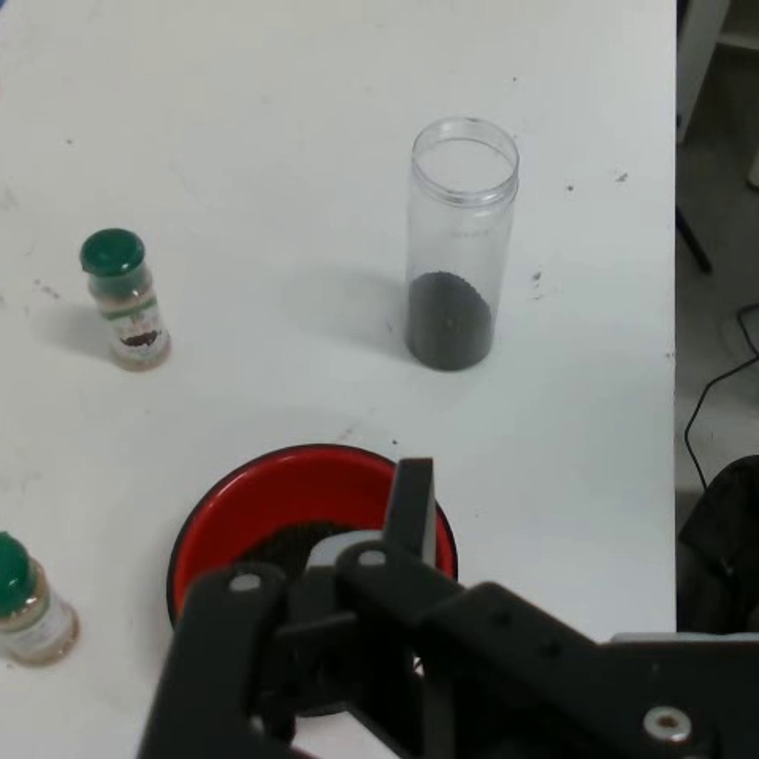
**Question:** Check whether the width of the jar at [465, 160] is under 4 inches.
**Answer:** yes

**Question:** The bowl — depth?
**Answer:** 23 inches

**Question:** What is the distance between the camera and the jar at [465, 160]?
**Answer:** 22 inches

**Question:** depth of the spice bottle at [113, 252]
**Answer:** 23 inches

